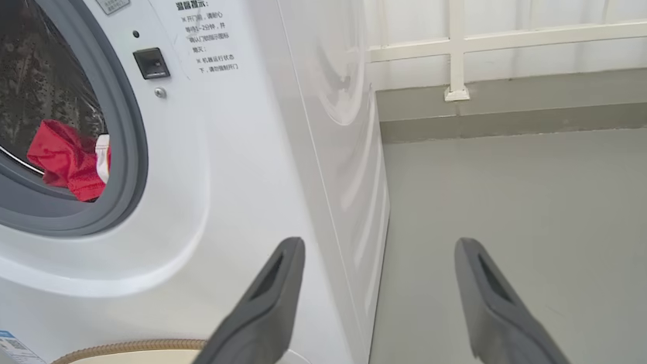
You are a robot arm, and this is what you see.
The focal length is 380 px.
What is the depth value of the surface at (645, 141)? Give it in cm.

It's about 87.4 cm away.

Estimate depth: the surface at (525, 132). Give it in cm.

101.6 cm or so.

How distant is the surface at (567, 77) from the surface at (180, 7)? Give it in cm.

The distance is about 123.3 cm.

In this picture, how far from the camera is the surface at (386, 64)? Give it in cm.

124.6 cm, roughly.

